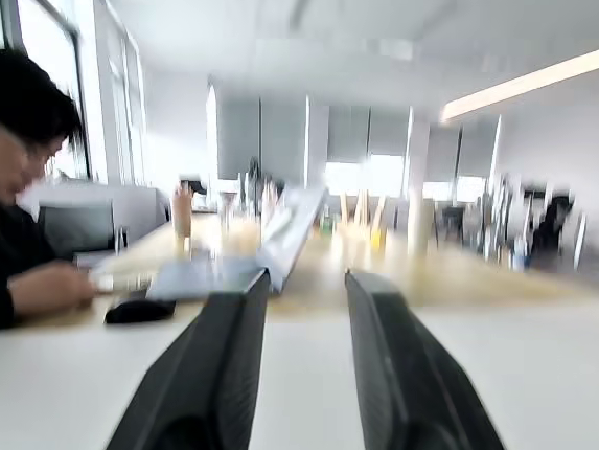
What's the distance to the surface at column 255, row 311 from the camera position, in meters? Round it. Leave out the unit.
0.08
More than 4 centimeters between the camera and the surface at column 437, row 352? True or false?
True
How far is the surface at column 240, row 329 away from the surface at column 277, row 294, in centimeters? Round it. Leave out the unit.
52
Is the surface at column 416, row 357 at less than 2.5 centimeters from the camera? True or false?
False
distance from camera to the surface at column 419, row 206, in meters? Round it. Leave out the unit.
1.06
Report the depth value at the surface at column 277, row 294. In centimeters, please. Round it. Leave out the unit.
58
